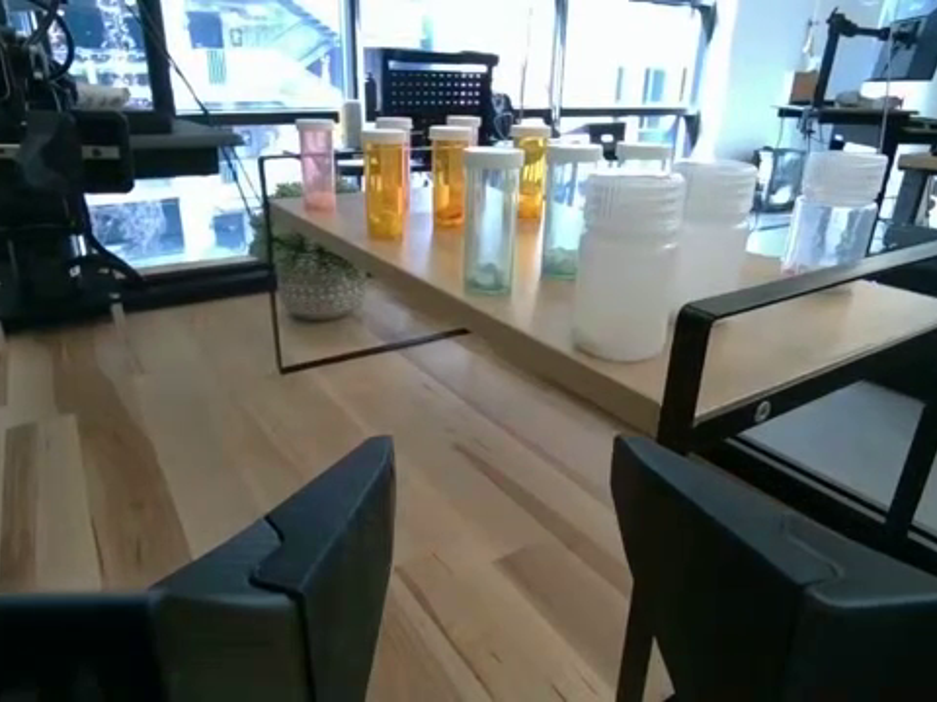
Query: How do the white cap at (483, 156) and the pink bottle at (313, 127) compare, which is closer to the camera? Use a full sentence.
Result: Between the white cap at (483, 156) and the pink bottle at (313, 127), the one more in the foreground is the white cap.
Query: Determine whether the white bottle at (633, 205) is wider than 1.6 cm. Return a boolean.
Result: true
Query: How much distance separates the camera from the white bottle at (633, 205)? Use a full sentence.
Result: The camera sees the white bottle at (633, 205) at a depth of 20 cm.
